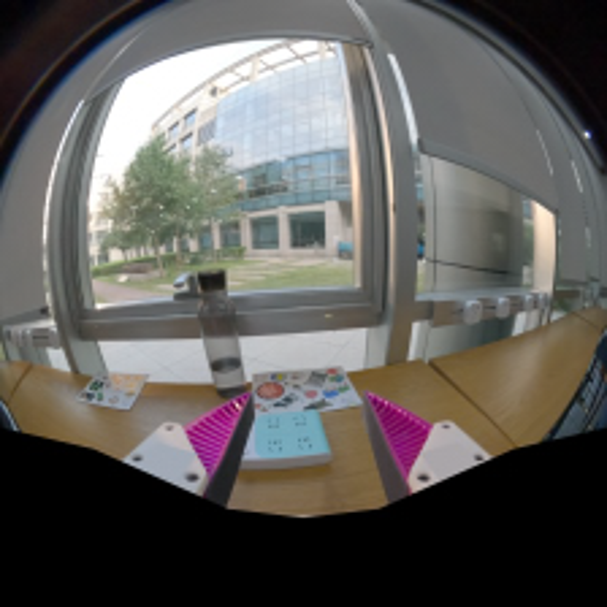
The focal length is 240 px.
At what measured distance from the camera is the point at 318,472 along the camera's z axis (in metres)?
0.269

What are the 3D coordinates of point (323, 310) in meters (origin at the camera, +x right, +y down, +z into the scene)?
(0.045, 0.017, 0.538)

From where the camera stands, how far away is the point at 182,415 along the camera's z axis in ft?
1.229

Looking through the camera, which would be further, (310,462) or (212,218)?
(212,218)

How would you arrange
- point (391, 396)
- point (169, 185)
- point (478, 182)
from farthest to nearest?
point (478, 182), point (169, 185), point (391, 396)

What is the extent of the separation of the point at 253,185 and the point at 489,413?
2.327 ft

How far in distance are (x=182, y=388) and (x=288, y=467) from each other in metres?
0.313

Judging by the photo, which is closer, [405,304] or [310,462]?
[310,462]

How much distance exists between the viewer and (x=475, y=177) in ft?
1.675

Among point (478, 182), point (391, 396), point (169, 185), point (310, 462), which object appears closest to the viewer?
point (310, 462)

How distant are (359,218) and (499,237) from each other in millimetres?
566

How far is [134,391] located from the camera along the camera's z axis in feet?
1.370

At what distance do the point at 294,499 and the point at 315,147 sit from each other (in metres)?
0.684

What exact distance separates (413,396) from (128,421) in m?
0.579

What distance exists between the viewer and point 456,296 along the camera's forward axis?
2.016 ft

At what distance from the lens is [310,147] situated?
486mm

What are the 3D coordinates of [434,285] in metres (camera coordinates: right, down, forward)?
(0.396, -0.051, 0.639)

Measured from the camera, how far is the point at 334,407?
40.9 centimetres

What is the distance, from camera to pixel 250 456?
0.881 ft

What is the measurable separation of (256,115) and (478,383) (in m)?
0.840

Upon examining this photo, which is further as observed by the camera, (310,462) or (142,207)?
(142,207)

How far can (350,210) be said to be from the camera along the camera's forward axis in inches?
21.09

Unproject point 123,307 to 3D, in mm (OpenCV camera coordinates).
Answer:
(-482, 13, 494)
